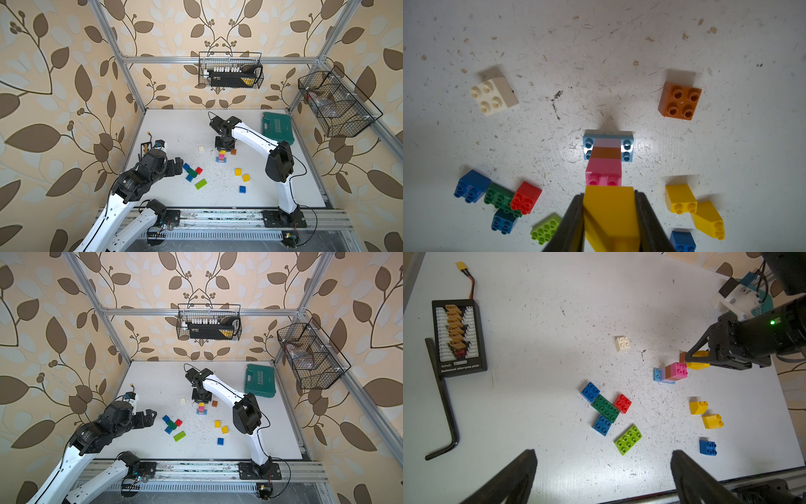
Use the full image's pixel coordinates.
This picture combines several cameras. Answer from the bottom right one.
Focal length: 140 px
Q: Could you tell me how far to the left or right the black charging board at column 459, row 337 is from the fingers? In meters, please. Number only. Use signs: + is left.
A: +0.274
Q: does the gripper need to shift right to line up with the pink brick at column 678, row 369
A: yes
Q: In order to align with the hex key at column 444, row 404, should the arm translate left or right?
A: left
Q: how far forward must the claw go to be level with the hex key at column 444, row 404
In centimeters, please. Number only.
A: 14.2
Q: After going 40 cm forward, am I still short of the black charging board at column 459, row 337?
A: no
